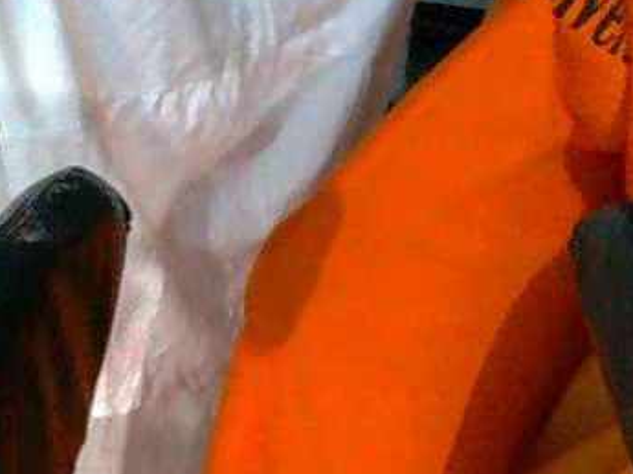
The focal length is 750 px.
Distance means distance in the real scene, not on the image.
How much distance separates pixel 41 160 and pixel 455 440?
0.180 m

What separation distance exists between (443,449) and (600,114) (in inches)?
4.58

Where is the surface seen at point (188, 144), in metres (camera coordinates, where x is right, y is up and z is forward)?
(-0.057, 0.041, 0.324)

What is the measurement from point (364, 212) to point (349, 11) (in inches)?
6.90

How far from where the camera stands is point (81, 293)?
8.0cm

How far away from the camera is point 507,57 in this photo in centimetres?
22.0

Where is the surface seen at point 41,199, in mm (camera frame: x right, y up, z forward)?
(-32, 4, 85)

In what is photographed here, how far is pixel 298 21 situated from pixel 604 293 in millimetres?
270

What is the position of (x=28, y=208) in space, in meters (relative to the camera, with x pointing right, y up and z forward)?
(-0.033, 0.003, 0.083)

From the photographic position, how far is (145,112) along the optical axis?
0.985 feet

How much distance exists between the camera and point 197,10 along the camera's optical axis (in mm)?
297

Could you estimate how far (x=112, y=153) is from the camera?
0.295 m

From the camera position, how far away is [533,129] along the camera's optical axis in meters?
0.227

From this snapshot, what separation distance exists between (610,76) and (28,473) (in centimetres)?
20.9

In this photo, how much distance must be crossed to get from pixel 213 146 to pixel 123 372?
123 millimetres

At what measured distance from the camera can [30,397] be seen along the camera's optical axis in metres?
0.069

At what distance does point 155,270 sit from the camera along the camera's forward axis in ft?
1.119

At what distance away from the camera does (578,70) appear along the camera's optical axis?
0.226 meters
